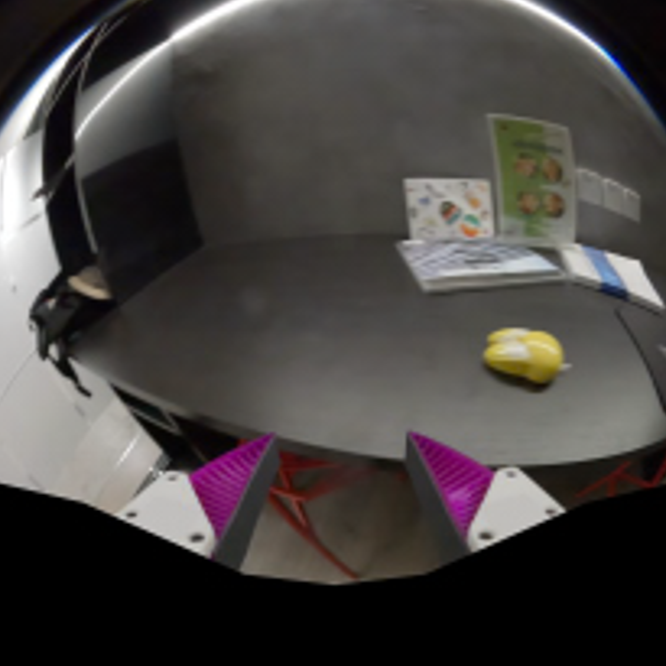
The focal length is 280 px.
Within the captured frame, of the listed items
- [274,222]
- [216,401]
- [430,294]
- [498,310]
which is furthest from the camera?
[274,222]

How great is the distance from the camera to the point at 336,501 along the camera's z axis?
1.092 meters

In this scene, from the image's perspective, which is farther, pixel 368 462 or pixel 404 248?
pixel 404 248

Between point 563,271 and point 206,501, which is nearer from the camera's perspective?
point 206,501

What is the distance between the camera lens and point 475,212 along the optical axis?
1.888 ft

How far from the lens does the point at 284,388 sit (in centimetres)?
30.3

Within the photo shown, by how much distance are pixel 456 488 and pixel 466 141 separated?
714 millimetres

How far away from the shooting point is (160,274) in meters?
0.741

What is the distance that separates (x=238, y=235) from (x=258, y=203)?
138 mm

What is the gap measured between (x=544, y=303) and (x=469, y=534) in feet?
1.418

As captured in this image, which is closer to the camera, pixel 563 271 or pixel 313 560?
pixel 563 271

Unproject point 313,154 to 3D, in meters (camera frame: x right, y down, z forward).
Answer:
(-0.052, -0.467, 0.637)

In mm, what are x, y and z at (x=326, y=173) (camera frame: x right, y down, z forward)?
(-18, -415, 661)

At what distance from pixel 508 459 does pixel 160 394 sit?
39.2 centimetres

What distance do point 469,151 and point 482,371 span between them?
1.836 ft

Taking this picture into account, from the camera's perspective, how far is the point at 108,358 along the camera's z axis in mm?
404

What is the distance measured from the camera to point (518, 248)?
1.705 ft

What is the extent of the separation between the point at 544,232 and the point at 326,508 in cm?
126.6

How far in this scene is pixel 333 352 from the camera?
0.342 m

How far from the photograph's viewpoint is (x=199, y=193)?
0.790 m

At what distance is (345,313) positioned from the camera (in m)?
0.410

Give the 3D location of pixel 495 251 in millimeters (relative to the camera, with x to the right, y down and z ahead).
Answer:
(342, -170, 511)

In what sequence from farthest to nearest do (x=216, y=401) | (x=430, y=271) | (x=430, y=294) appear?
1. (x=430, y=271)
2. (x=430, y=294)
3. (x=216, y=401)
